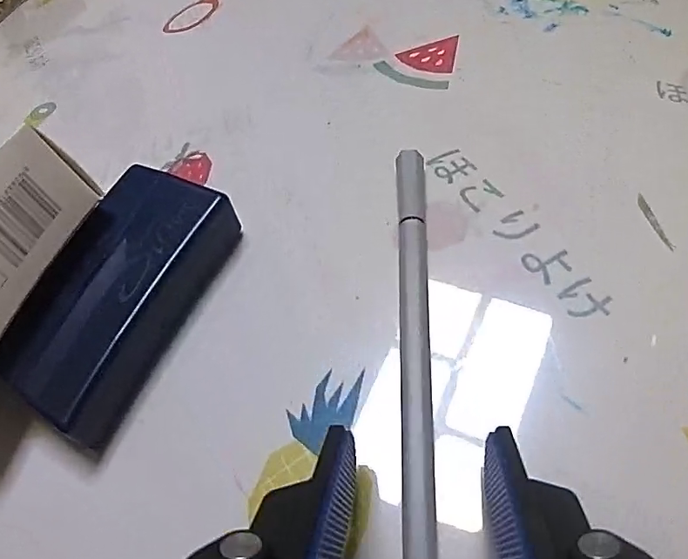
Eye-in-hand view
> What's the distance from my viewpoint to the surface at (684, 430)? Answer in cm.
Its depth is about 12.1 centimeters.
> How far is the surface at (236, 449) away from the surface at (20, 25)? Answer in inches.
They're about 18.6 inches apart.
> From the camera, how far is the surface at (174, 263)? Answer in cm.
Its depth is about 16.1 centimeters.
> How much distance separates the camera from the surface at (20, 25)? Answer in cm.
About 39.6 centimeters.
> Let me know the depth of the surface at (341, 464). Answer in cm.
Its depth is about 10.7 centimeters.
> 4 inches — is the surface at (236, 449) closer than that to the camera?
No
